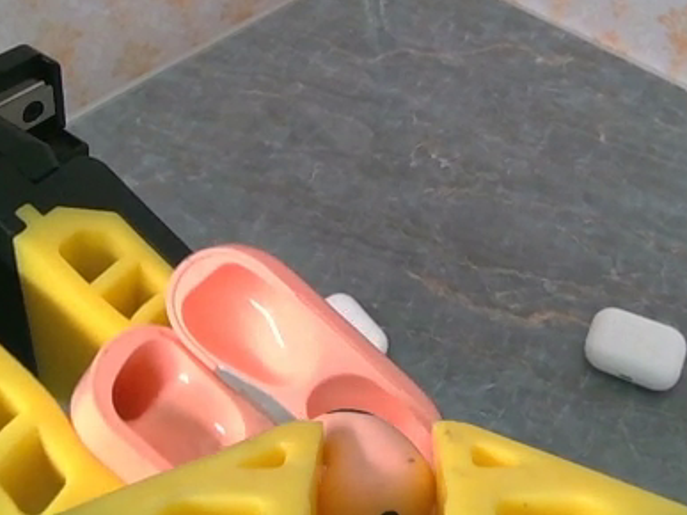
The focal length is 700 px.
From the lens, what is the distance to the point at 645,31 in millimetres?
626

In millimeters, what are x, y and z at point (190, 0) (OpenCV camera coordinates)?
(-173, -291, 773)

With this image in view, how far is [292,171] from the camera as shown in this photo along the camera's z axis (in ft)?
1.954

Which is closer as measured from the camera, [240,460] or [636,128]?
[240,460]

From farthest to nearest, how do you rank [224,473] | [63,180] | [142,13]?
[142,13] > [63,180] > [224,473]

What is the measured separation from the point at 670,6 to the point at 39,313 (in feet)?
2.024

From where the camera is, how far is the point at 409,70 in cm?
66.1

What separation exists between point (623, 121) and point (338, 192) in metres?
0.256

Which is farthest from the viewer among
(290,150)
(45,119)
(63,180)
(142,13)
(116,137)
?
(142,13)

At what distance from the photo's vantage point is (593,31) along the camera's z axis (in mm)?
669

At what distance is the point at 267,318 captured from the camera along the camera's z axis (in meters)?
0.127

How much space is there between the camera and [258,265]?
0.125 metres

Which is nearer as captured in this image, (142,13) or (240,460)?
(240,460)

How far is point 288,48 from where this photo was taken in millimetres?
705

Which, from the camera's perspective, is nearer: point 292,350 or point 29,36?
point 292,350

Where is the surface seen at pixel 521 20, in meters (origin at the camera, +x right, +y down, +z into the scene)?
(0.183, -0.244, 0.689)

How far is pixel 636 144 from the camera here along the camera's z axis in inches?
22.24

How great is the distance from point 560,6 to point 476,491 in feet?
2.335

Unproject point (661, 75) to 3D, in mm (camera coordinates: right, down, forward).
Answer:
(294, -168, 614)

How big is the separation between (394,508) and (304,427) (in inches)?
0.57

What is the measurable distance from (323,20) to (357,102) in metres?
0.146

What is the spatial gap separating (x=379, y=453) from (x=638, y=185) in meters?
0.513

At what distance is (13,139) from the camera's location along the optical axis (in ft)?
0.474
